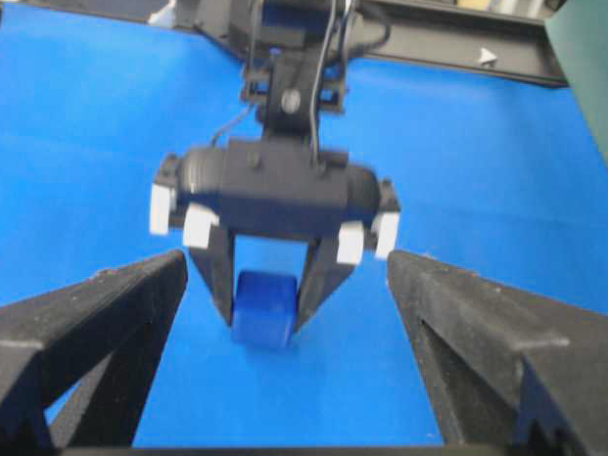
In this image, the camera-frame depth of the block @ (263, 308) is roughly 15.0 inches.
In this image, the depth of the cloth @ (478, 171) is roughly 25.0 inches.
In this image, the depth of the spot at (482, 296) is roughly 4.4 inches.
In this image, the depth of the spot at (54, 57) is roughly 26.0 inches.
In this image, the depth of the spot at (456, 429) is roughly 4.6 inches.
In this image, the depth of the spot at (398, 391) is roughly 17.4 inches.
